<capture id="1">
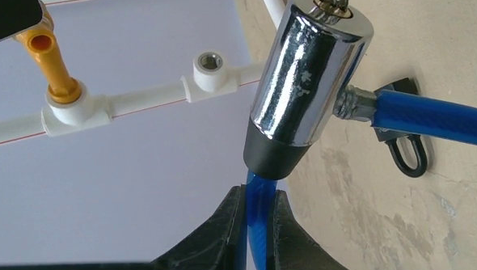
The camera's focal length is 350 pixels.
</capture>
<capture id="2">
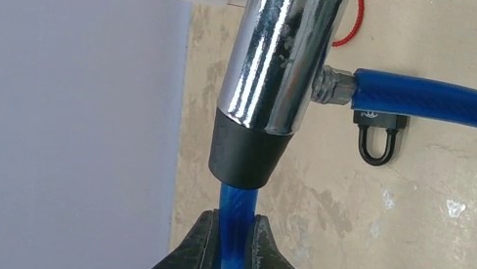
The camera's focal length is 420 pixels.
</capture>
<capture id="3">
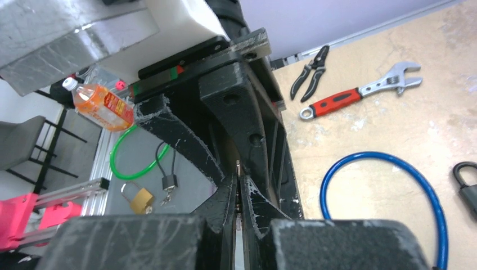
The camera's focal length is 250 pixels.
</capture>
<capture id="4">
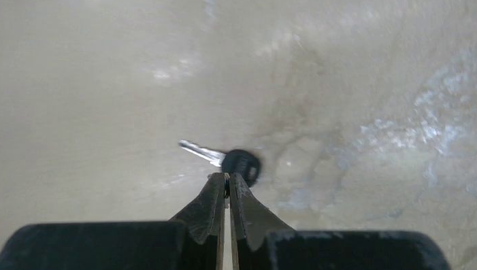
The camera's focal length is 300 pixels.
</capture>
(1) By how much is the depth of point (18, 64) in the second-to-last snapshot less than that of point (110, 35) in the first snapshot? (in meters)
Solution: 0.654
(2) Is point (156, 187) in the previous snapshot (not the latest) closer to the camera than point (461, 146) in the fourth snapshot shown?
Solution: no
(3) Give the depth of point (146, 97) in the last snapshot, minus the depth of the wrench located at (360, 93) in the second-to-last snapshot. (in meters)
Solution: -0.295
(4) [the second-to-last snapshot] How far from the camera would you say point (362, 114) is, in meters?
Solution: 0.502
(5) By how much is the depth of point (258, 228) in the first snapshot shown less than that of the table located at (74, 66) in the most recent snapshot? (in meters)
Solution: 0.096
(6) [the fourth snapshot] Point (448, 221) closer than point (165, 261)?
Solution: no
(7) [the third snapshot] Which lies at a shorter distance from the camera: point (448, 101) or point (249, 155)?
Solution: point (249, 155)
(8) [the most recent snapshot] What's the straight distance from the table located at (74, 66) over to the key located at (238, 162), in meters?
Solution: 0.147
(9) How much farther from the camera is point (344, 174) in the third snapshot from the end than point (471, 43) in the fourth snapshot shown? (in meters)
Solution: 0.298
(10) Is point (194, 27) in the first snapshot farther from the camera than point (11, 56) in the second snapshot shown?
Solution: yes
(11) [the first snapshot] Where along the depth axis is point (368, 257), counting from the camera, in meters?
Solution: 0.456
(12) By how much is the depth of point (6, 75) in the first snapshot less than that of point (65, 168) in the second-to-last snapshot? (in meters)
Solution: 1.578
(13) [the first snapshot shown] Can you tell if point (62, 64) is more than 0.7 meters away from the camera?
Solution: no
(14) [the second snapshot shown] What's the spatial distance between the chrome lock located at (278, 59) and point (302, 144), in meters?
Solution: 0.430
